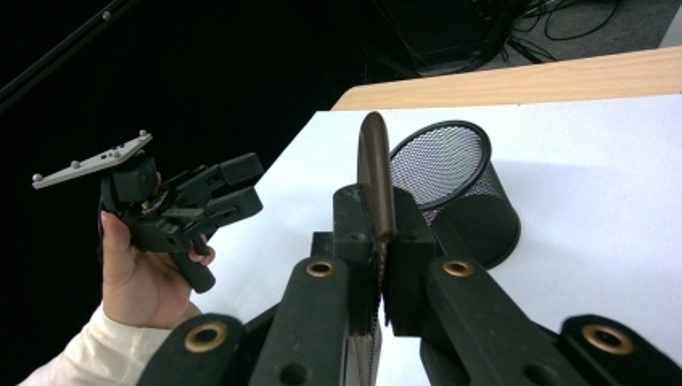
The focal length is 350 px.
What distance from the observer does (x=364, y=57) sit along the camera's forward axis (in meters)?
1.539

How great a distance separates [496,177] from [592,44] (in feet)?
4.735

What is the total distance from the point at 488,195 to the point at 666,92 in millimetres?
232

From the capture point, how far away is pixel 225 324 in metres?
0.061

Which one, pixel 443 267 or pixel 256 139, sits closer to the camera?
pixel 443 267

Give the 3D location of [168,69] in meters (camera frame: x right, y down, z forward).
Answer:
(-0.564, -0.401, 1.138)

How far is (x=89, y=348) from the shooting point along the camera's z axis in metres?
0.325

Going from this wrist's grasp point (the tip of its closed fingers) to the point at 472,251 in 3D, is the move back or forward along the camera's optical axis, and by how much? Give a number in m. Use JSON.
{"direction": "forward", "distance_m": 0.162}

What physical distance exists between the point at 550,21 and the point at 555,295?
170.7 centimetres

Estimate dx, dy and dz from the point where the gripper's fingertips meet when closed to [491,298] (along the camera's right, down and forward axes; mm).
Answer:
(19, 13, -47)

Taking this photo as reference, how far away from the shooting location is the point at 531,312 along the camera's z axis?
0.251 metres

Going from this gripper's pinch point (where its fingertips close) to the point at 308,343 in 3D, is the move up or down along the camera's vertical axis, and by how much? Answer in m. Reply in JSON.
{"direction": "down", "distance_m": 0.017}

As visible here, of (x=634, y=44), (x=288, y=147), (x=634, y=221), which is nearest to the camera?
(x=634, y=221)

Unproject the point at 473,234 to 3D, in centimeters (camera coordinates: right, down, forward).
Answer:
(10.1, 3.1, 26.3)

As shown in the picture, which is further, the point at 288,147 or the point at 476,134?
the point at 288,147

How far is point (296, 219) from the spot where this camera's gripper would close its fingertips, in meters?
0.390

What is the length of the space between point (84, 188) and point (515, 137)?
3.846ft

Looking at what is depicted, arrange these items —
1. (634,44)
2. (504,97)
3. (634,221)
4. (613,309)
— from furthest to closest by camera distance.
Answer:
(634,44) > (504,97) > (634,221) > (613,309)

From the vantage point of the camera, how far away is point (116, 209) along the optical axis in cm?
29.3

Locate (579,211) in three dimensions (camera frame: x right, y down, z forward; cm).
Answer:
(19.1, 1.5, 27.7)

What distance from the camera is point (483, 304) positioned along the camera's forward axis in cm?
6.4

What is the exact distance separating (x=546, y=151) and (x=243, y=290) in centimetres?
38.5

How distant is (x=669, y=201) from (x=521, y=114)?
0.544 ft

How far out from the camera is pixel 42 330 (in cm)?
102.5

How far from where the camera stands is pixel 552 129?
0.343m

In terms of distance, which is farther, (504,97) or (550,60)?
(550,60)

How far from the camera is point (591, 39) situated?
1.325 meters
